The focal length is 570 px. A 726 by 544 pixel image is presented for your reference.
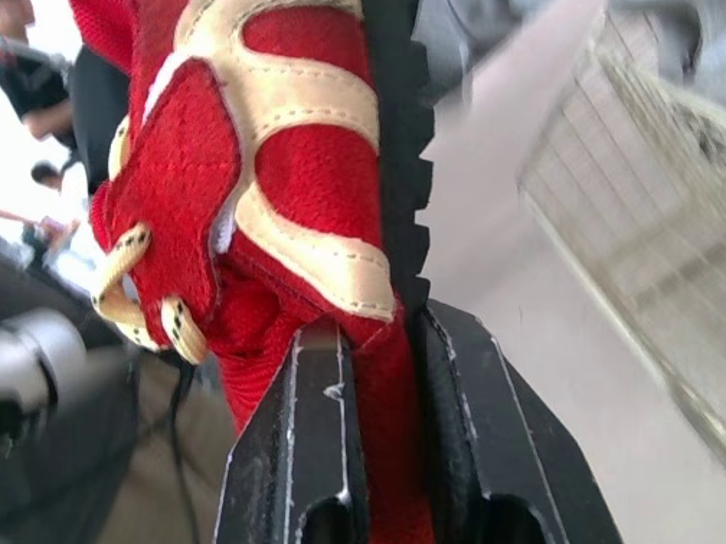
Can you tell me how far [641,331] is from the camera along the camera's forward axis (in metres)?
0.309

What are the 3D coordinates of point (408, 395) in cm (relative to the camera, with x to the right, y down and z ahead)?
(0.6, 1.8, 8.2)

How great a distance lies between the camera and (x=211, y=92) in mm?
90

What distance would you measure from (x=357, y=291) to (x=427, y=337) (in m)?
0.013

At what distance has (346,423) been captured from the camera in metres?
0.064

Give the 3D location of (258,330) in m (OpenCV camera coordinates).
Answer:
(-0.018, 0.010, 0.096)

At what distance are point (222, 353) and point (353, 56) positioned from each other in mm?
57

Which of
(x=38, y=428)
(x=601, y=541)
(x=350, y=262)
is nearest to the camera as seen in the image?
(x=601, y=541)

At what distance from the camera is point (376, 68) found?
0.324 ft

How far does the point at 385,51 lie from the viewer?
100 mm

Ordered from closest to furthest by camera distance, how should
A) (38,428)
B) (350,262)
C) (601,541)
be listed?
(601,541) → (350,262) → (38,428)

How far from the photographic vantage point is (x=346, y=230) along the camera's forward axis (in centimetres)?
8.3

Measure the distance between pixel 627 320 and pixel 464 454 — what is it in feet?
0.945

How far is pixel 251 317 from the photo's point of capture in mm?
96

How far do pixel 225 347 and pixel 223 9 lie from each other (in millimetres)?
59

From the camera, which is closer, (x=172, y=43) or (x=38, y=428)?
(x=172, y=43)

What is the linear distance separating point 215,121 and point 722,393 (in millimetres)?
266

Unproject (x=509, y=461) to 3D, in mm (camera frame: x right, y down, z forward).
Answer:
(16, 21, 63)

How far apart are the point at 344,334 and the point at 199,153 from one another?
0.039 meters

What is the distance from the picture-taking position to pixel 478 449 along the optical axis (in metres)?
0.063

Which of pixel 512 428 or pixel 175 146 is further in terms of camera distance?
pixel 175 146

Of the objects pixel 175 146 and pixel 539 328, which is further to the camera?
pixel 539 328

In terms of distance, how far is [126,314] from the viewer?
0.107 meters
